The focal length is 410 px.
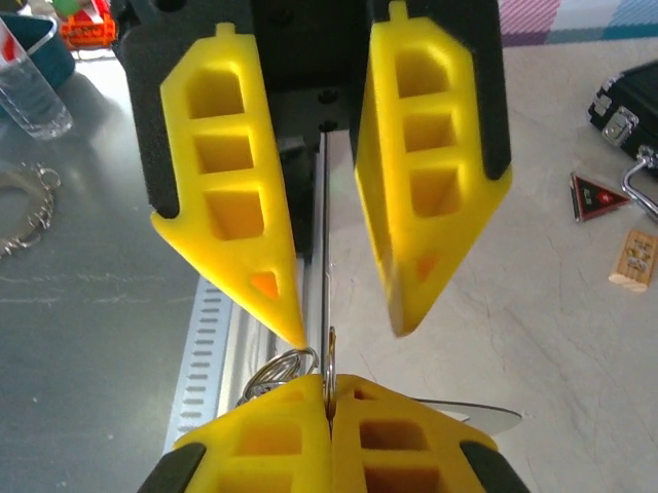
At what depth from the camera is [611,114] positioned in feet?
1.505

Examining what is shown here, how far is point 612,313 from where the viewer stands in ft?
1.208

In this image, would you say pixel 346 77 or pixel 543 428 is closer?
pixel 346 77

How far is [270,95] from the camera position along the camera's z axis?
123 mm

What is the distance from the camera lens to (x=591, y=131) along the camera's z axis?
49.2 cm

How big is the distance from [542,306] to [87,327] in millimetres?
443

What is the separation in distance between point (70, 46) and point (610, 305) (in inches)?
34.19

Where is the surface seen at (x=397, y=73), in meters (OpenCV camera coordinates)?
(0.015, -0.037, 0.085)

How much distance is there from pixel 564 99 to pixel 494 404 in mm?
419

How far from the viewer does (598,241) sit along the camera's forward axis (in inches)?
16.13

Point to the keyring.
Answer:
(329, 354)

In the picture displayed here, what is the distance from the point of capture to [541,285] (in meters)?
0.389

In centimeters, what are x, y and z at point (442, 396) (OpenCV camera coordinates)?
(10.1, 12.7, 34.2)

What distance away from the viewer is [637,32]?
2.073 ft

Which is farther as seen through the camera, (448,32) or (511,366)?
(511,366)

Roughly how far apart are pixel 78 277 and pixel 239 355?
0.206 metres

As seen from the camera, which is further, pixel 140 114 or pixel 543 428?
pixel 543 428

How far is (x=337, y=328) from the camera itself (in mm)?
383
